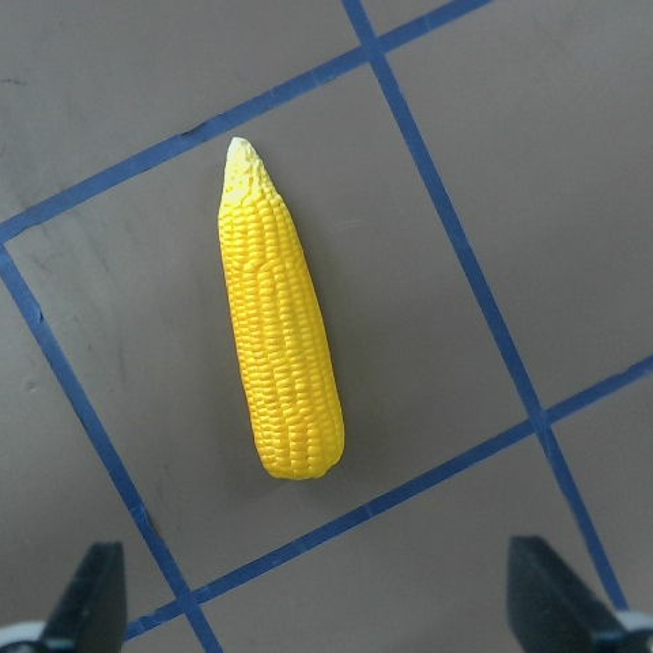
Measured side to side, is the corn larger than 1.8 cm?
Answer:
yes
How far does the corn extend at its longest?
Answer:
The overall length of the corn works out to 18.1 cm.
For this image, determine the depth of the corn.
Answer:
The depth of the corn is 31.9 cm.
